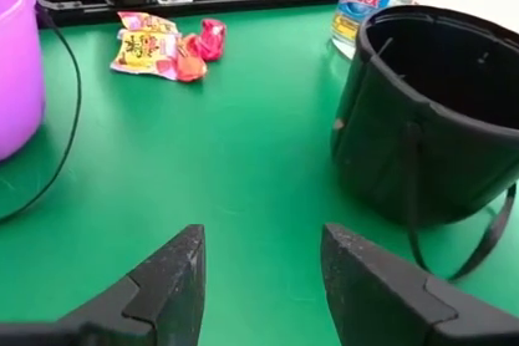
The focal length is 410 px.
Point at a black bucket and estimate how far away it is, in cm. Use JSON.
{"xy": [464, 102], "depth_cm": 39.8}
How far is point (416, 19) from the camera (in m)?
0.370
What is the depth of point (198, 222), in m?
0.342
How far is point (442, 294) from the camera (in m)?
0.066
